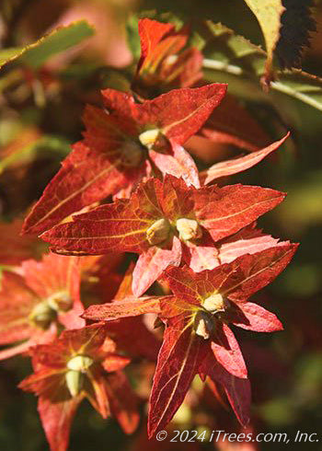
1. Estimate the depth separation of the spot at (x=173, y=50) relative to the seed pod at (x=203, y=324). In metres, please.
0.028 m
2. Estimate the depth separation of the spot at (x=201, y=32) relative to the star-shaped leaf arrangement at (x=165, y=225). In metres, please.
0.028 m
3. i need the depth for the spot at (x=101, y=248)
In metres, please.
0.177 m
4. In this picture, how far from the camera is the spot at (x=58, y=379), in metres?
0.199 m
